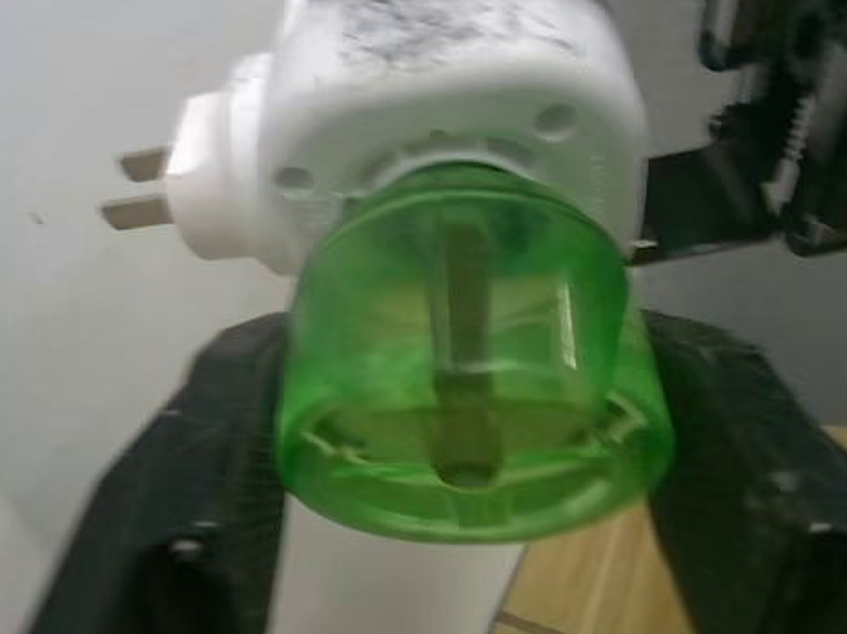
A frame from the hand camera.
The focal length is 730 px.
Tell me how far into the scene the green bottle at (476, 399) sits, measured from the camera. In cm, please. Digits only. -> 6.8
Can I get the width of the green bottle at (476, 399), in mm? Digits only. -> 38
